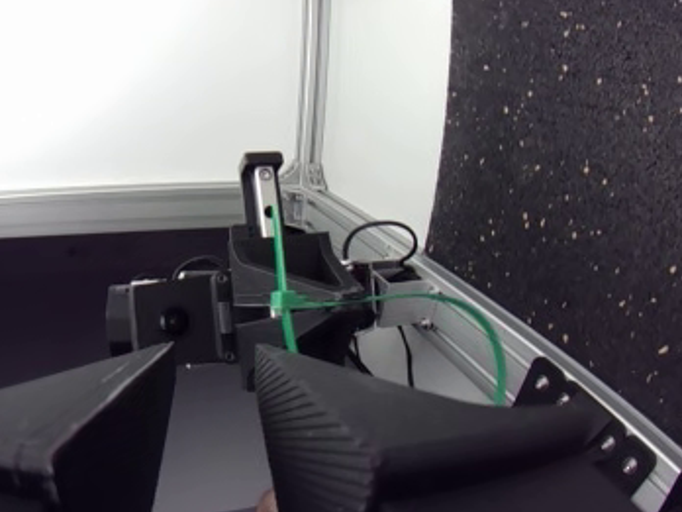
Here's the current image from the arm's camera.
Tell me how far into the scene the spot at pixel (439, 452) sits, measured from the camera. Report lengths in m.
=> 0.043 meters
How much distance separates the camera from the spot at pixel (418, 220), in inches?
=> 23.4 inches
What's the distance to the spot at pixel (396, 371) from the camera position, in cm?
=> 65.6 centimeters
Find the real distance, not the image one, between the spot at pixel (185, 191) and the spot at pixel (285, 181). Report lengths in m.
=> 0.192 meters
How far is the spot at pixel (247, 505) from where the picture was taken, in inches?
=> 48.8 inches
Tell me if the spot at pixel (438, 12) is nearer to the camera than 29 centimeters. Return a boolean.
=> False
